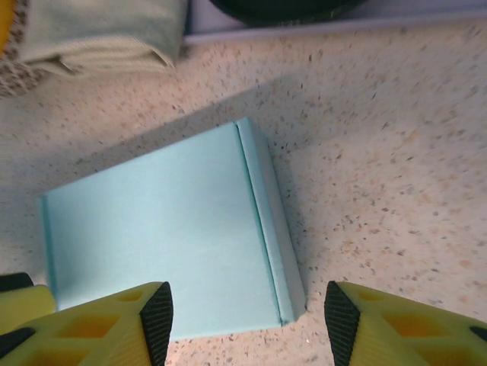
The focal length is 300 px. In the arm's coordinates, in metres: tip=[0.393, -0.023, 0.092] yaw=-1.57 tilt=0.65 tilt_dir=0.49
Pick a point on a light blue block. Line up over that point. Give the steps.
Light blue block: pixel (188, 215)
Spot straight below the gripper: (284, 271)
Gap right in the picture ≈ -0.049 m
Gap up in the picture ≈ 0.027 m
Picture right, in the arm's axes = (cos(yaw), sin(yaw)) = (cos(-1.57), sin(-1.57)) = (0.001, -1.000)
Picture up, in the arm's axes = (-sin(yaw), cos(yaw)) = (1.000, 0.001)
Move = gap right × picture right + gap up × picture up = -0.049 × (0.001, -1.000) + 0.027 × (1.000, 0.001) = (0.027, 0.049) m
New position = tip + move = (0.393, -0.023) + (0.027, 0.049) = (0.420, 0.026) m
Distance to move = √(0.027² + 0.049²) = 0.056 m
Lined up before the move (within 0.02 m)? 0.056 ≥ 0.02, so no
